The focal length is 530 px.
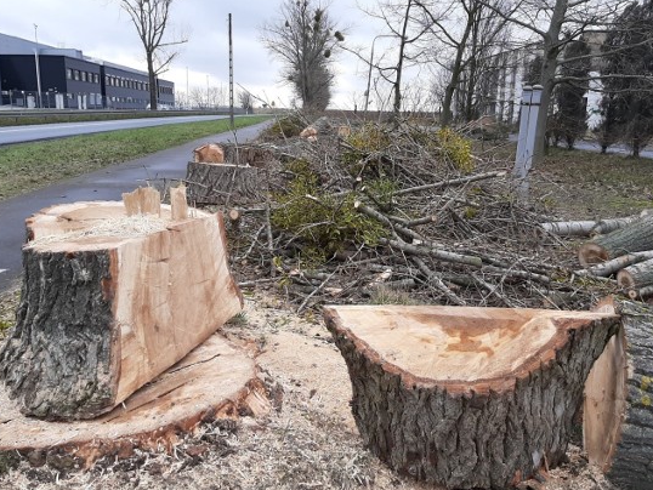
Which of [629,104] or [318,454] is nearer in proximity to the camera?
[318,454]

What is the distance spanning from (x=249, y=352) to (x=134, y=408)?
0.72m

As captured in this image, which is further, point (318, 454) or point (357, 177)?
point (357, 177)

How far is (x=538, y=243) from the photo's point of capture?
5499mm

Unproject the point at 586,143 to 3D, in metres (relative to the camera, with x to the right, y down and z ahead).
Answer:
(9.54, -3.72, 19.83)

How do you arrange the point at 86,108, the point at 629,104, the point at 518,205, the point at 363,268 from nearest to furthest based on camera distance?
the point at 363,268 < the point at 518,205 < the point at 629,104 < the point at 86,108

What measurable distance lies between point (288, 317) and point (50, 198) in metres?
6.19

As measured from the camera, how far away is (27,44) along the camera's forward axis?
56187 mm

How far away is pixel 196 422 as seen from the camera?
208 centimetres

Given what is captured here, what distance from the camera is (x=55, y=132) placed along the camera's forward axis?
19782 mm

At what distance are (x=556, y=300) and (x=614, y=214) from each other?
5158mm

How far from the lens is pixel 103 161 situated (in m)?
12.6

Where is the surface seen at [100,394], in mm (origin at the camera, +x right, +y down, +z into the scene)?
(-900, 596, 2092)

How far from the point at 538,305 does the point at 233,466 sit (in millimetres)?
3034

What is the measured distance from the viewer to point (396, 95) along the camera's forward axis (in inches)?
504

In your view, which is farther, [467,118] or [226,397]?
[467,118]

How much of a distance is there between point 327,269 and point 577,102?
54.6 feet

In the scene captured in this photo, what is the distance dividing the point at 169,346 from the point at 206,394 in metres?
0.35

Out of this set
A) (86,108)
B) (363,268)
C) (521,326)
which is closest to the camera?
(521,326)

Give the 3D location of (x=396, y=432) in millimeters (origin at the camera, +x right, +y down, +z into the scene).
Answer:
(266, 718, 2046)

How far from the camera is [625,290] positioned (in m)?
4.50

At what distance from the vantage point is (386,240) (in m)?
4.76

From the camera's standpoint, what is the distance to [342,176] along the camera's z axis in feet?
18.3
